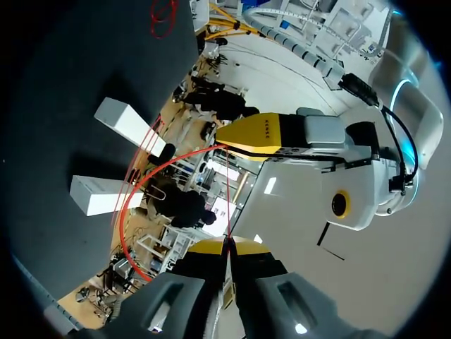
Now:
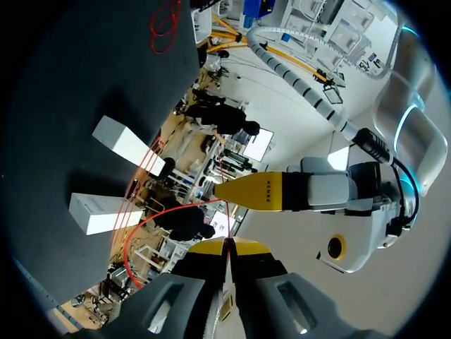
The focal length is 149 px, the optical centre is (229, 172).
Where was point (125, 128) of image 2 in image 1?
[127, 106]
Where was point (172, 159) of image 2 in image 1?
[172, 145]
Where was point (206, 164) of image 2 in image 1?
[206, 150]
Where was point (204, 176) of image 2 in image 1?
[204, 162]
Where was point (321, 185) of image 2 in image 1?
[317, 124]
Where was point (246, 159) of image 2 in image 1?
hidden
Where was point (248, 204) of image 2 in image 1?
[248, 141]
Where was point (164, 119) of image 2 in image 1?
[164, 101]
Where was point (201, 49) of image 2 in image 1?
[200, 37]
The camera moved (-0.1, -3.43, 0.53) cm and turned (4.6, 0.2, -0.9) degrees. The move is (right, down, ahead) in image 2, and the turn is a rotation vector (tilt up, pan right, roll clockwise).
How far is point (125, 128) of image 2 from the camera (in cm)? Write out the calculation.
Same point in image 1: (127, 106)
Lens distortion: too large to triangulate
Estimated depth ≈ 25.3 cm
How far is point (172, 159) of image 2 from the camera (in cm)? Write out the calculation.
Same point in image 1: (172, 145)
Lens distortion: small
With the camera's turn undone = (172, 145) rotated by (-4.6, -0.2, 0.9) degrees = (172, 156)
Parallax in y = 156 - 159 = -3 px, too small to triangulate
Estimated depth ≈ 122.5 cm
